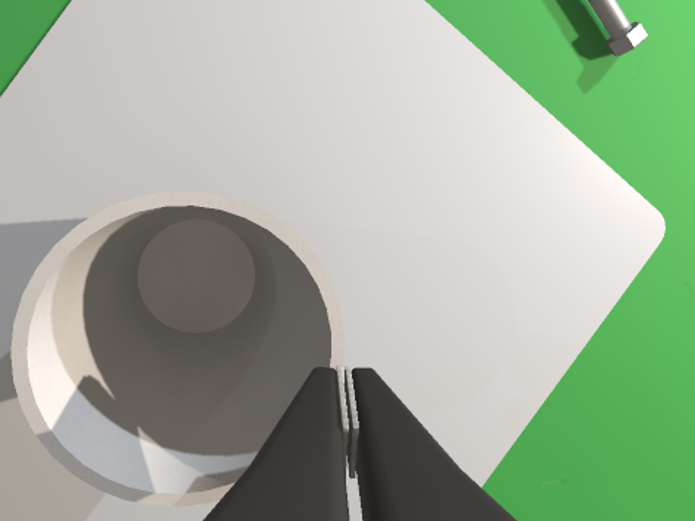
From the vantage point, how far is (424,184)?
22.3 cm

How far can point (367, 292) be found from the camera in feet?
0.738

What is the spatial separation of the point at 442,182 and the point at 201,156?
93mm

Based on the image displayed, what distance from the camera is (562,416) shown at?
0.256 metres

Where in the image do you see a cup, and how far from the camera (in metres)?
[170,344], 0.193 metres

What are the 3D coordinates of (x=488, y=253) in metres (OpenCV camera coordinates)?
(0.057, -0.003, 0.234)

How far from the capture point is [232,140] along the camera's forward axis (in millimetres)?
204

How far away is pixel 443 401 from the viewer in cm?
24.0

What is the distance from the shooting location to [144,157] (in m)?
0.198

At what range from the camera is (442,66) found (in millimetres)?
218

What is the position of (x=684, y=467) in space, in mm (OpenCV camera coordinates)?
(155, 95, 275)

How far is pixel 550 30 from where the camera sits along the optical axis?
0.745 feet
